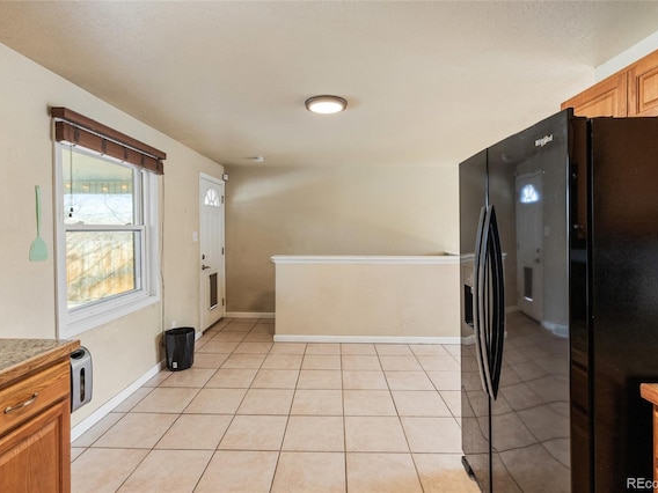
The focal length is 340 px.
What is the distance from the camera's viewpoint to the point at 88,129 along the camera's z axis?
2.27 metres

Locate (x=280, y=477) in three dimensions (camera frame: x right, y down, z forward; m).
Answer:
(-0.26, 1.26, 1.87)

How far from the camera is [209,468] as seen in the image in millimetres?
1940

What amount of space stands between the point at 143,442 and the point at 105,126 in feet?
7.03

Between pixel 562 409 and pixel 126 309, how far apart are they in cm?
292

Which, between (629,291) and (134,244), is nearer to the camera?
(629,291)

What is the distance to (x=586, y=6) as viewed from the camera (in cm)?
146

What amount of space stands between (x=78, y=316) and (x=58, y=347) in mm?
1294

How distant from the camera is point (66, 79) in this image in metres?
2.14

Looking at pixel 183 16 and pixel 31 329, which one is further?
pixel 31 329

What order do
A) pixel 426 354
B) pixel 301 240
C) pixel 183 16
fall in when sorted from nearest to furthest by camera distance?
1. pixel 183 16
2. pixel 426 354
3. pixel 301 240

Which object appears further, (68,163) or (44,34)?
(68,163)

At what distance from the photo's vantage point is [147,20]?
5.05 feet

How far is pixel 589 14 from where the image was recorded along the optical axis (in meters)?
1.51

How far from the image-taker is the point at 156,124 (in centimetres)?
307

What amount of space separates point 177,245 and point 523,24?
3.42 m

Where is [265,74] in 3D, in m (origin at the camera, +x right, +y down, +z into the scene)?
(-0.38, -1.05, 2.09)

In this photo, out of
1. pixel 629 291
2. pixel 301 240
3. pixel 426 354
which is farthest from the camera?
pixel 301 240

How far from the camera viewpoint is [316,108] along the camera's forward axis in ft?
8.34

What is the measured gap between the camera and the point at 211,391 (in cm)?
287

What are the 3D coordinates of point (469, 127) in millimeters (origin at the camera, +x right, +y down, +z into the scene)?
(1346, -1134, 3269)

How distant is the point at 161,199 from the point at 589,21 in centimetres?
336

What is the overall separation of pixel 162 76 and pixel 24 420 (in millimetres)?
1889
